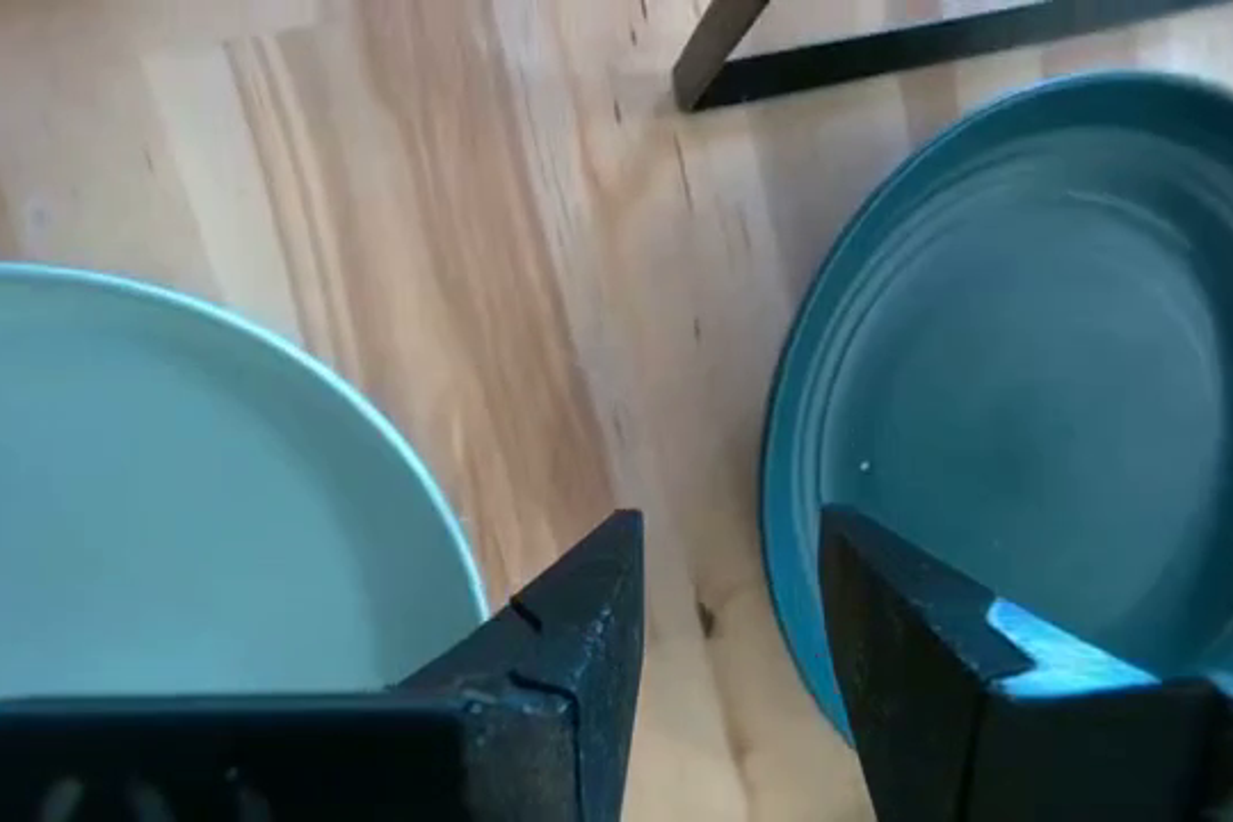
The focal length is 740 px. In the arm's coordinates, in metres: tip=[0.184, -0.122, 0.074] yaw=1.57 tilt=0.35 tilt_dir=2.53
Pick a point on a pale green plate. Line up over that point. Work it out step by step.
Pale green plate: at (126, 503)
Going straight down, the gripper lands at: (636, 456)
Error right in the image ≈ -0.121 m
Error up in the image ≈ -0.008 m
Image right, in the arm's axes = (cos(yaw), sin(yaw)) = (cos(1.57), sin(1.57)) = (0.001, 1.000)
Image up, in the arm's axes = (-sin(yaw), cos(yaw)) = (-1.000, 0.001)
Move = error right × image right + error up × image up = -0.121 × (0.001, 1.000) + (-0.008) × (-1.000, 0.001) = (0.008, -0.121) m
Target = tip + move = (0.184, -0.122) + (0.008, -0.121) = (0.192, -0.243) m
Length of the move = √(0.008² + (-0.121)²) = 0.121 m
Lined up already (within 0.02 m)? 0.121 ≥ 0.02, so no
